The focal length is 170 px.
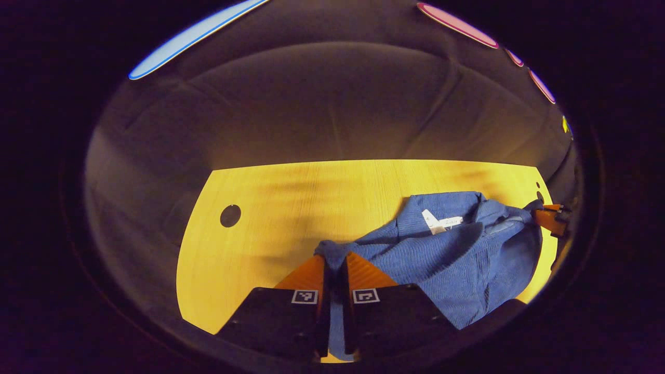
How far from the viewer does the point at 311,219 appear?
286 mm

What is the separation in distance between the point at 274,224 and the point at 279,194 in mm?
69

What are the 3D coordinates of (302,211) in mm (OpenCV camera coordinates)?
(-56, 43, 297)

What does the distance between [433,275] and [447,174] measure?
0.247 m

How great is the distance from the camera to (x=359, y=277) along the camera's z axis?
89mm

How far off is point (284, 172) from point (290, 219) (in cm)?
11.5

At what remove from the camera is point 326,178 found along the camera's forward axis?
31.9cm

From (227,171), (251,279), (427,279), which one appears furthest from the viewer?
(227,171)

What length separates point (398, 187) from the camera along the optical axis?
0.961ft

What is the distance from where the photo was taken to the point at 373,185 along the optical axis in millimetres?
303

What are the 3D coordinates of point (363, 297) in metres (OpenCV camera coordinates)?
(0.014, 0.057, 0.062)

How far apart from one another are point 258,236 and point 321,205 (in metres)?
0.139

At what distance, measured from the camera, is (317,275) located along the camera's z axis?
0.092m

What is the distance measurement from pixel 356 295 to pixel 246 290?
0.924 ft

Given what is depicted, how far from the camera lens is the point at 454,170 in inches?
11.45

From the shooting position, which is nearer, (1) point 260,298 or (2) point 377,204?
(1) point 260,298

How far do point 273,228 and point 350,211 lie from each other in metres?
0.148

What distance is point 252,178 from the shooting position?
1.119ft

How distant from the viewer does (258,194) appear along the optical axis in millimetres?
324

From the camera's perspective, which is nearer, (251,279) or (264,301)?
(264,301)

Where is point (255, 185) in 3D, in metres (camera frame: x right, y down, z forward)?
(-0.167, -0.014, 0.334)

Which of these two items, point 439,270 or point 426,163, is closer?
point 439,270

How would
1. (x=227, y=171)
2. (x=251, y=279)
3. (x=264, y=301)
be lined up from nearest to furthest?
(x=264, y=301), (x=251, y=279), (x=227, y=171)
